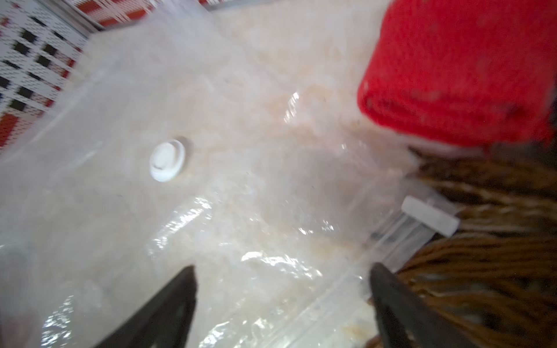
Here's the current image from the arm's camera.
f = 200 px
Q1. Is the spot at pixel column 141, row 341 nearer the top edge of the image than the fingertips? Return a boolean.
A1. false

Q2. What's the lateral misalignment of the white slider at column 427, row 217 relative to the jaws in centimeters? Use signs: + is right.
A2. +10.9

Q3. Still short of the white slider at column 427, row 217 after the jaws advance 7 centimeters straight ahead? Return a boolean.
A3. false

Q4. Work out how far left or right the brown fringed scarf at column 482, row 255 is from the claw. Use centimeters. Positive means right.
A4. +12.5

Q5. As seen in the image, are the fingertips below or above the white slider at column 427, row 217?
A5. below

